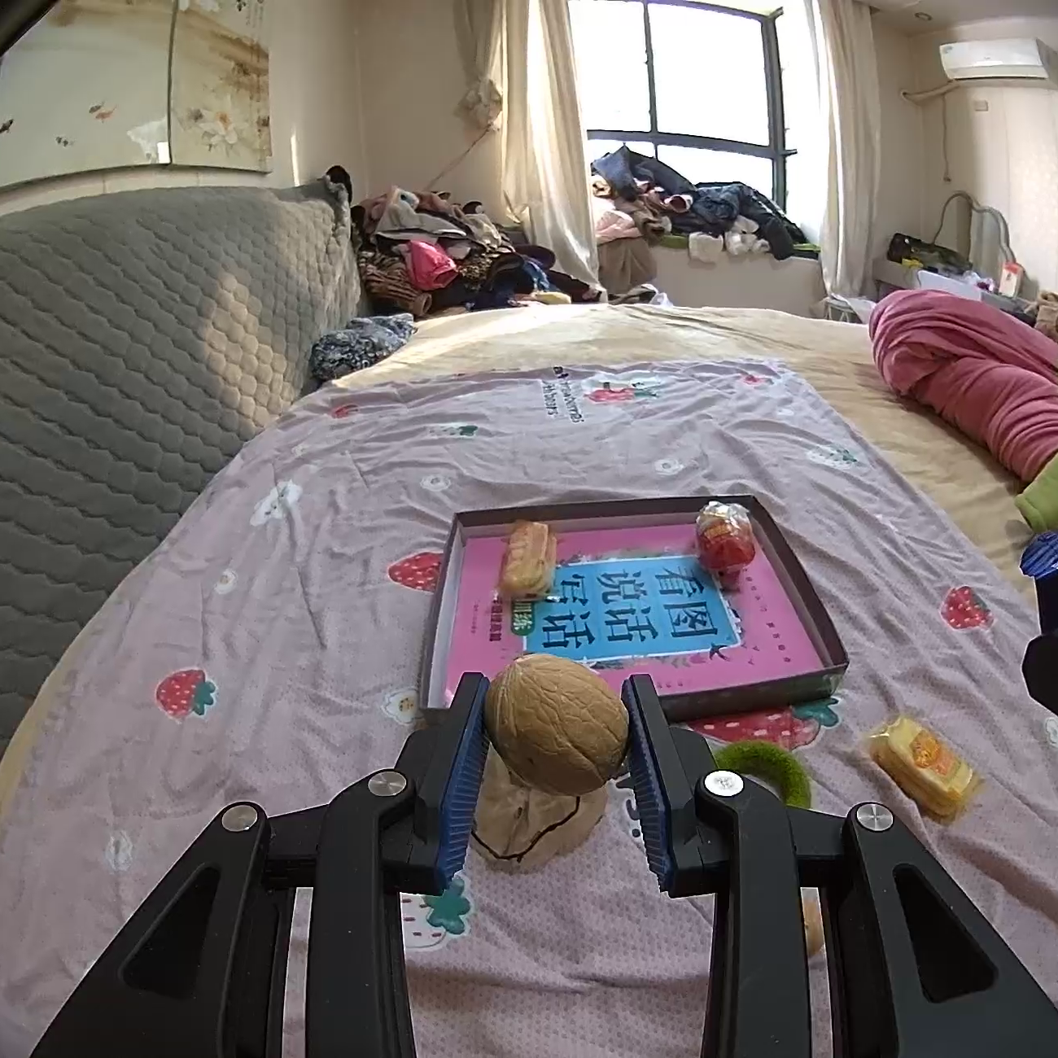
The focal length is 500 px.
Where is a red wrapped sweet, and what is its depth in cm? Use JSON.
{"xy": [727, 533], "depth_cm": 41.1}
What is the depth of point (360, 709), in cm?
34.1
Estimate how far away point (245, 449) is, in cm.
67.7
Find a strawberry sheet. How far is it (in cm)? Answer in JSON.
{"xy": [324, 570], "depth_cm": 46.7}
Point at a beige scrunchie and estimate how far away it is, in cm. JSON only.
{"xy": [537, 824], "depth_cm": 25.0}
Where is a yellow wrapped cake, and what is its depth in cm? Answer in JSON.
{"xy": [922, 766], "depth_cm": 23.7}
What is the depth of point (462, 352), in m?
1.10
